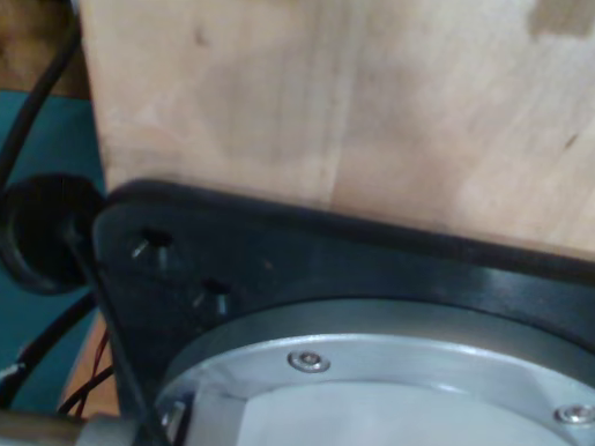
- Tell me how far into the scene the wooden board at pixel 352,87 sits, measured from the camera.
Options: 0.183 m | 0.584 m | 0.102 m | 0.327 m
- 0.102 m
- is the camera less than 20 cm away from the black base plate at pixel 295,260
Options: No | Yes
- Yes
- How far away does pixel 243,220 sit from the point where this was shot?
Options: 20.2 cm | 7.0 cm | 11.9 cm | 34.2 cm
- 11.9 cm
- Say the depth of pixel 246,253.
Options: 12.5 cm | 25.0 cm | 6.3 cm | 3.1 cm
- 12.5 cm
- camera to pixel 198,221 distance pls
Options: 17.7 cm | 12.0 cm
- 12.0 cm
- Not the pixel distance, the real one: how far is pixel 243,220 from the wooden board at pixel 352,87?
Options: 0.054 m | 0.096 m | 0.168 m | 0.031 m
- 0.031 m
